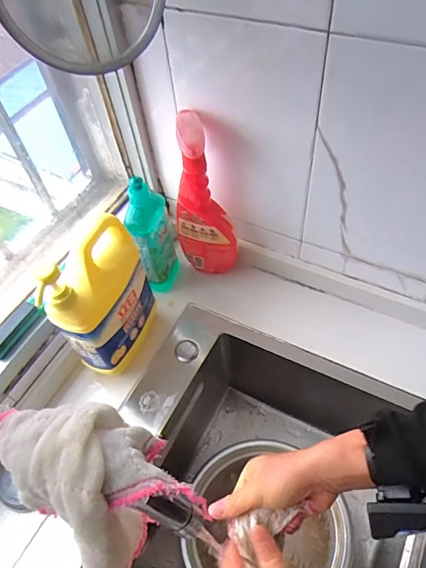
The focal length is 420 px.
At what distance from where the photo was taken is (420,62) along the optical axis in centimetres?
39.3

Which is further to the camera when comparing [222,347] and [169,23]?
[222,347]

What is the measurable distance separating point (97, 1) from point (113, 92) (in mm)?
114

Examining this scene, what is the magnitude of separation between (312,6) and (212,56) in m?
0.128

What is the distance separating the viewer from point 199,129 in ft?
1.777

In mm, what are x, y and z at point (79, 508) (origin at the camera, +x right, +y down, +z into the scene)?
(-78, 131, 240)

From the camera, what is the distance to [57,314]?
49.2cm

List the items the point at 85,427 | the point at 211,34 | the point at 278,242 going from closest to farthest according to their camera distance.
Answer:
the point at 85,427 < the point at 211,34 < the point at 278,242

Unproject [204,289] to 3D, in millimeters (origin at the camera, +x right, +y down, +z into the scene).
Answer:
(-15, 11, 741)

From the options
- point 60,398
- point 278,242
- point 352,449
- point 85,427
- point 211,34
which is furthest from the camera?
point 278,242

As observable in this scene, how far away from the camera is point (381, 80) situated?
1.391 feet

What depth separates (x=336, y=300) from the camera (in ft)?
2.292

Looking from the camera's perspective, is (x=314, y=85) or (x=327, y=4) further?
(x=314, y=85)

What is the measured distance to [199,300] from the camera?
72.9 centimetres

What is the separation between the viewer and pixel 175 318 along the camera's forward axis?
0.716 meters

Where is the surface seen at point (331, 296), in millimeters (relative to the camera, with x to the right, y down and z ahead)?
(200, 22, 702)

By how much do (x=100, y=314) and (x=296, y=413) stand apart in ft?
1.531

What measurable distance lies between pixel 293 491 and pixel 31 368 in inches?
15.52

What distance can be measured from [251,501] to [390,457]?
14.6 cm

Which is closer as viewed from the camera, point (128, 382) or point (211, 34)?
point (211, 34)

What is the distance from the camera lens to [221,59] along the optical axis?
1.684 feet

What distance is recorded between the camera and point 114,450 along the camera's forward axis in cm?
25.7

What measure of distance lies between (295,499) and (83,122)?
0.631 m
